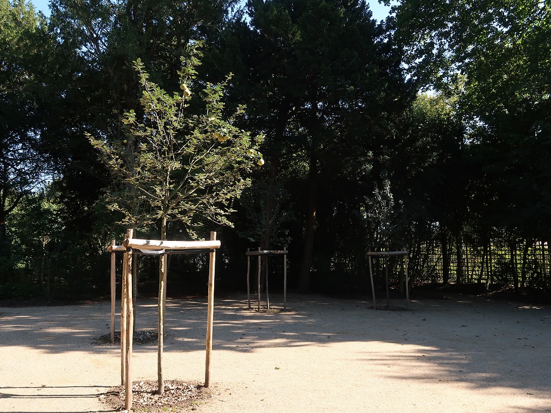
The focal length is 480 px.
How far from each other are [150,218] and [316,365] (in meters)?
2.63

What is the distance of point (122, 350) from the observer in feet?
14.0

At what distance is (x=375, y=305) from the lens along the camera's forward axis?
1102 cm

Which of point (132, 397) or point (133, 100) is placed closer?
point (132, 397)

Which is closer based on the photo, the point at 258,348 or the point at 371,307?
the point at 258,348

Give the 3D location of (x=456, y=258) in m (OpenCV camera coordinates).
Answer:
(5.62, 1.62, 14.69)

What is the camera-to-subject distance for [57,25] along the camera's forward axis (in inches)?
474

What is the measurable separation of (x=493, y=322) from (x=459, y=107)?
8.10 meters

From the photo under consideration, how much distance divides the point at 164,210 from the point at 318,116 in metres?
8.59

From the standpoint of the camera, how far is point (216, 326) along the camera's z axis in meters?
7.93

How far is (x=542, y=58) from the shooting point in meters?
11.0

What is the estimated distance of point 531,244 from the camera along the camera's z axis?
12.7 meters

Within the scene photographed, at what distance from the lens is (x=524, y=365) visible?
5.27 m

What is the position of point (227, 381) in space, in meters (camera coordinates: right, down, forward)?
(-0.46, 1.68, 4.57)

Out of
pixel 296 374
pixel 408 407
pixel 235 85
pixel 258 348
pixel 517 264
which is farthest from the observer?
pixel 517 264

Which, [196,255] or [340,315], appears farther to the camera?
[196,255]

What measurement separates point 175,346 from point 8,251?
336 inches

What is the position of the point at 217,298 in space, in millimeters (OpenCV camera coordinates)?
(-1541, 2442, 12607)

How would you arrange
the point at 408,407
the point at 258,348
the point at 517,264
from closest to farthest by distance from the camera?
the point at 408,407
the point at 258,348
the point at 517,264

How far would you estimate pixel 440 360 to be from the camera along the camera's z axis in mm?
5495

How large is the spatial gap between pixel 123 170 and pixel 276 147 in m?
6.77

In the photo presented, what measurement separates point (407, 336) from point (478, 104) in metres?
8.28

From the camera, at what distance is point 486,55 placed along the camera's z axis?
12.5 m
